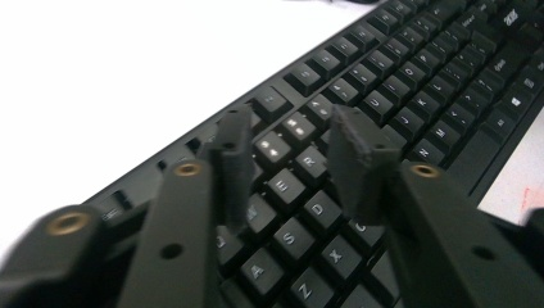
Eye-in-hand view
[request] What's the distance to point x=270, y=216 from the camera position, in cm?
[reply] 12.2 cm
[request] What is the depth value of point x=438, y=37, in cm?
[reply] 19.2 cm
[request] Estimate how far from the lens point x=96, y=44 is. [cm]
[reply] 18.6 cm
[request] Would point x=409, y=193 be farther from the viewpoint than point x=517, y=34? Answer yes or no.
[reply] no
[request] For this image, determine the depth of point x=379, y=25. [cm]
[reply] 19.2 cm
[request] depth of point x=454, y=58
[cm]
[reply] 18.4 cm
[request] Distance of point x=96, y=44 relative to point x=409, y=193, in cm?
[reply] 21.0 cm
